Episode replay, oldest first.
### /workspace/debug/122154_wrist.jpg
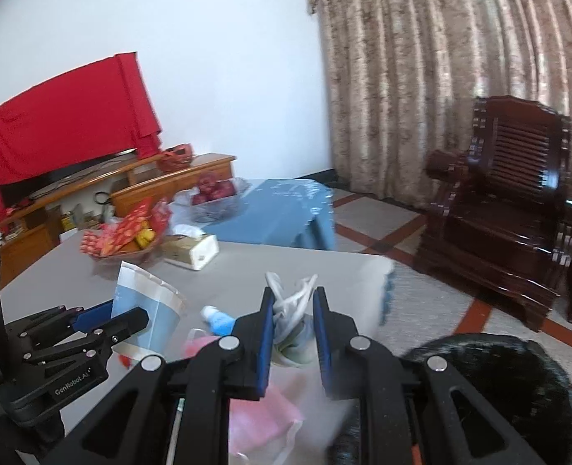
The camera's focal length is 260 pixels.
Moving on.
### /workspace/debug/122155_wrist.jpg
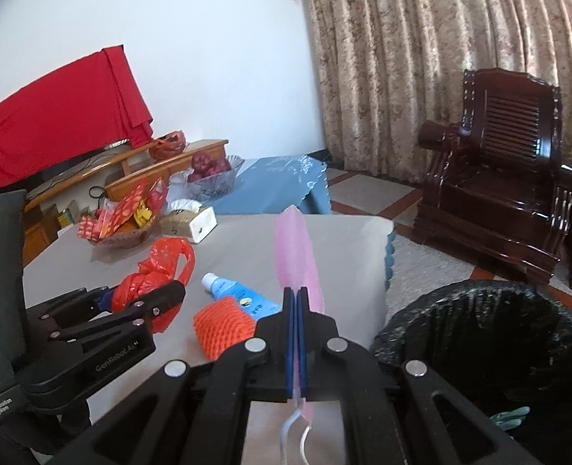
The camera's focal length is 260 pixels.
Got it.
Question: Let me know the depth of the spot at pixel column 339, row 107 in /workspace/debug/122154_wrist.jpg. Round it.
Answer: 226 cm from the camera.

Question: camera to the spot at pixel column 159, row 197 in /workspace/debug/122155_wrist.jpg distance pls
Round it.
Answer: 61 cm.

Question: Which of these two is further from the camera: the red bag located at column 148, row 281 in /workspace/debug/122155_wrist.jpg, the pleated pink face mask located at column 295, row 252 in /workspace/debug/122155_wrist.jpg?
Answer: The farther one is the red bag.

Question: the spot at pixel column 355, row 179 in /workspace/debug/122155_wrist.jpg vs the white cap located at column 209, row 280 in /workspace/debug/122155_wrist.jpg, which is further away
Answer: The spot at pixel column 355, row 179 in /workspace/debug/122155_wrist.jpg is deeper.

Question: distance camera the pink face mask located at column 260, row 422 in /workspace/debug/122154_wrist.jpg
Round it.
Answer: About 23 cm.

